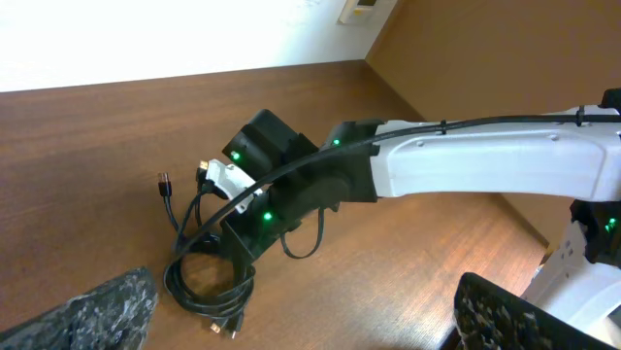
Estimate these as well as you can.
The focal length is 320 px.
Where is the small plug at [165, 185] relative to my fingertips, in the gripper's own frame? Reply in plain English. In the end effector's own frame, reaching the small plug at [165, 185] takes a move of 209 mm left, 138 mm down and 326 mm forward.
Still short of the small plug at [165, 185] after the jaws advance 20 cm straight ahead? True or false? true
